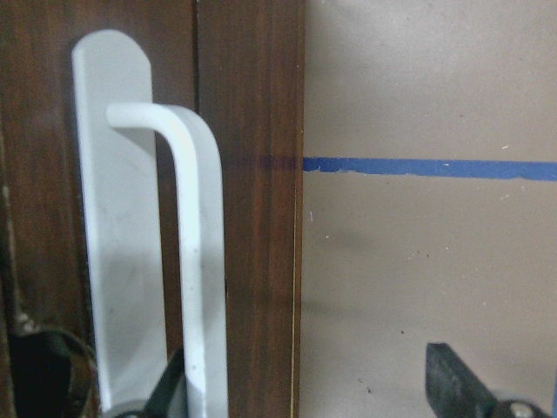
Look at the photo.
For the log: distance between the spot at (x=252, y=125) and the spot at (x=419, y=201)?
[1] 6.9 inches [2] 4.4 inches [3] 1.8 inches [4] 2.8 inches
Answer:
[2] 4.4 inches
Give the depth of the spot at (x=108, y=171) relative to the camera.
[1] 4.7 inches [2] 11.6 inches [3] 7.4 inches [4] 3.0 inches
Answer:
[1] 4.7 inches
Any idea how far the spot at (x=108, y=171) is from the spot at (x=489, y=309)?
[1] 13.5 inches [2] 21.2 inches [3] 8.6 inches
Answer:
[3] 8.6 inches
